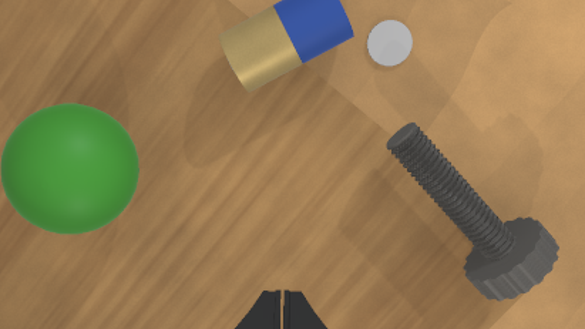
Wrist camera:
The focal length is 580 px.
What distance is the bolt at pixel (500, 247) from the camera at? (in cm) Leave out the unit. 30.2
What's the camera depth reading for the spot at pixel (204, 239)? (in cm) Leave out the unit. 33.6
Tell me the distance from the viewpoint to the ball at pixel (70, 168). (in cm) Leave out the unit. 26.1
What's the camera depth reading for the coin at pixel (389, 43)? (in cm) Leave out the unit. 31.1
